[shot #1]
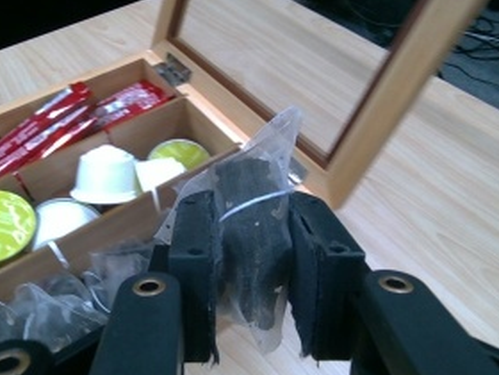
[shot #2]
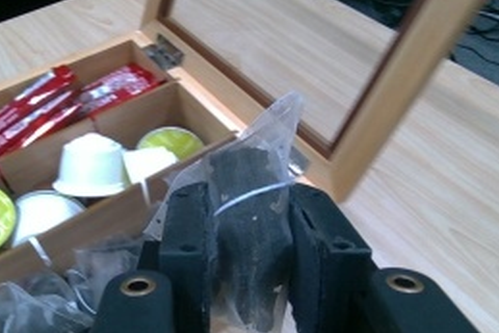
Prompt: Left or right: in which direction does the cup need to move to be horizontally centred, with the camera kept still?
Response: Right

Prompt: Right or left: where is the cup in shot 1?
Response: Left

